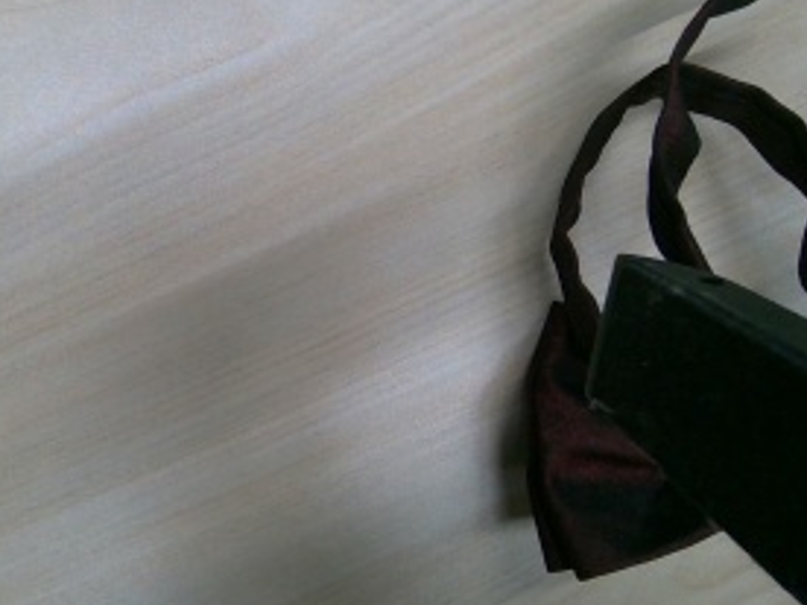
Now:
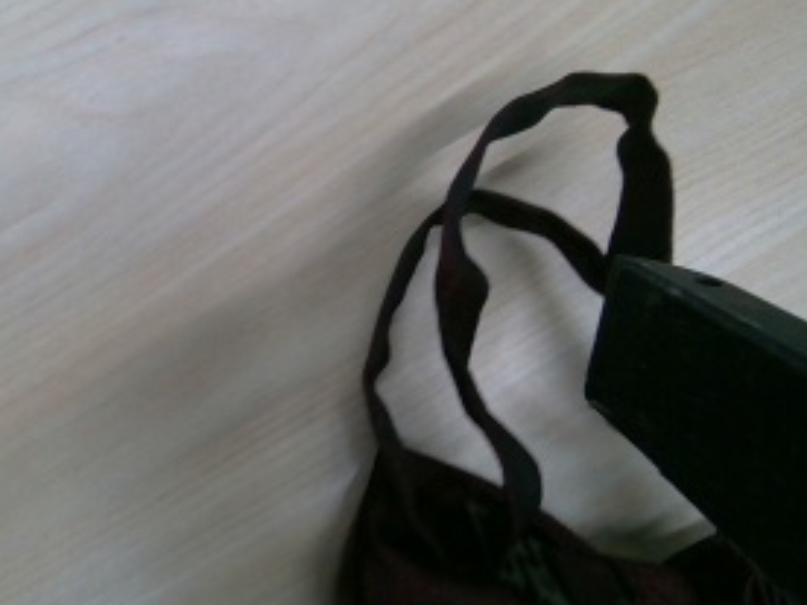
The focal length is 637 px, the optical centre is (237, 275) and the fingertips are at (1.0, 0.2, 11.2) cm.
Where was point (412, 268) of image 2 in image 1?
[604, 139]
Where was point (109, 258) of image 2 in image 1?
[311, 104]
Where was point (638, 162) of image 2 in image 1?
out of view
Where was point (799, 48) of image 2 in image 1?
out of view
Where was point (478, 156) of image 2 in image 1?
[695, 30]
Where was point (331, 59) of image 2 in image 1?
out of view
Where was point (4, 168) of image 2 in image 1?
[219, 8]
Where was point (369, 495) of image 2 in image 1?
[544, 343]
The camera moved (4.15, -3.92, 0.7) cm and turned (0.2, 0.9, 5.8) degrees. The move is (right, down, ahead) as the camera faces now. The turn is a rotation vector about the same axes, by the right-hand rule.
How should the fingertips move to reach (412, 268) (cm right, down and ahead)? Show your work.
Match in image 1: (604, 139)
Lens distortion: small
Without the rotation = (604, 139) rotated by (-0.2, -0.9, -5.8) degrees = (575, 107)
Disparity in x = 575 - 412 = 163 px
Pixels from centre = 575 - 237 = 338 px
Depth = (focal length · move right - pixels from centre · move ahead) / disparity = (637 · 4.15 - 338 · 0.7) / 163 = (2643.55 - 236.6) / 163 = 2406.95 / 163 = 14.8 cm
Right of the camera = (x - centre x) · depth / focal length = (412 - 237) · 14.8 / 637 = 4.1 cm
Down from the camera = (y - centre y) · depth / focal length = (268 - 275) · 14.8 / 637 = -0.2 cm
Offset = (right, down, depth) - fingertips = (4.1, -0.2, 14.8) - (1.0, 0.2, 11.2) = (3.1, -0.4, 3.6) cm
Between the fingers? no
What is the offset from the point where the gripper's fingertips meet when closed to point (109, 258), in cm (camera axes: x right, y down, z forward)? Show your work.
Match in image 1: (311, 104)
Lens distortion: small
Without the rotation = (311, 104) rotated by (-0.2, -0.9, -5.8) degrees = (283, 101)
Disparity in x = 283 - 109 = 174 px
Pixels from centre = 283 - 237 = 46 px
Depth = (focal length · move right - pixels from centre · move ahead) / disparity = (637 · 4.15 - 46 · 0.7) / 174 = (2643.55 - 32.2) / 174 = 2611.35 / 174 = 15.0 cm
Right of the camera = (x - centre x) · depth / focal length = (109 - 237) · 15.0 / 637 = -3.0 cm
Down from the camera = (y - centre y) · depth / focal length = (258 - 275) · 15.0 / 637 = -0.4 cm
Offset = (right, down, depth) - fingertips = (-3.0, -0.4, 15.0) - (1.0, 0.2, 11.2) = (-4.0, -0.6, 3.8) cm
Between the fingers? no
